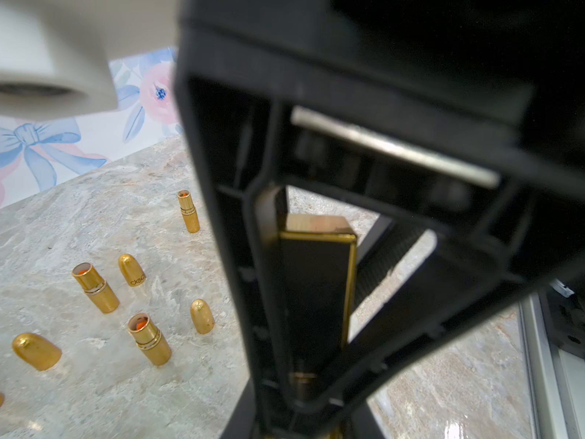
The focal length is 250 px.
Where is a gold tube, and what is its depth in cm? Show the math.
Location: (97, 289)
Edges: (78, 265), (113, 310)
Apparent size = √((113 − 78)² + (310 − 265)²) = 57 px
True size ≈ 5.9 cm
Distance from the camera = focal length × true size ÷ apparent size = 250 × 5.9 ÷ 57 = 25.9 cm
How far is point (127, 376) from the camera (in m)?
0.229
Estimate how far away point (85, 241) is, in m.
0.348
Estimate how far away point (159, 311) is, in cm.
27.7
